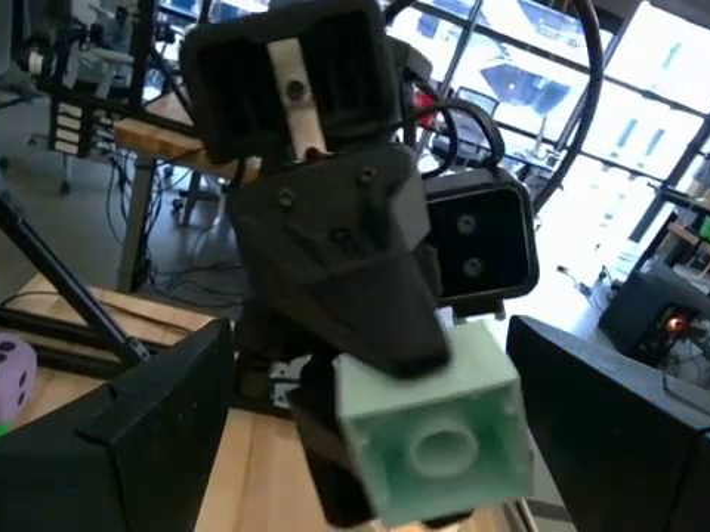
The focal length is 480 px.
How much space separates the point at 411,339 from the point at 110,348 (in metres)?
0.590

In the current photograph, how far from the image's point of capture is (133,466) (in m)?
0.061

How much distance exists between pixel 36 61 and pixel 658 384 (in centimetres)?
157.9

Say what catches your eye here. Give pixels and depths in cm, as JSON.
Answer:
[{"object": "block", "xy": [437, 421], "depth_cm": 8.3}]

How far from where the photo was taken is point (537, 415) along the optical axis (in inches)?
3.76

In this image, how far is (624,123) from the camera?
458.6cm

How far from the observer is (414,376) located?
0.085m

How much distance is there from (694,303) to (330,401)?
3798 mm

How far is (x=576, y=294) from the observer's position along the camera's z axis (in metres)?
4.168

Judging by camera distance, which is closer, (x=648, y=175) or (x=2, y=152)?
(x=2, y=152)

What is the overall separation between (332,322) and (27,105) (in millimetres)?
4367

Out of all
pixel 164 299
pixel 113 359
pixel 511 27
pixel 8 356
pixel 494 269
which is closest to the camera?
pixel 494 269

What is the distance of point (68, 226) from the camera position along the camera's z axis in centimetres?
228.9

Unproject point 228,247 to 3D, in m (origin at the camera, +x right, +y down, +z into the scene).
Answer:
(-0.707, -0.103, 2.659)

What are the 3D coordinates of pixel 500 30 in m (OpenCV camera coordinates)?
(1.331, -2.160, 4.417)

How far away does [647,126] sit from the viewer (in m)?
4.541

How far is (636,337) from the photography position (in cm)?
335.1

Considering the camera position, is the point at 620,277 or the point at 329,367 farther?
the point at 620,277
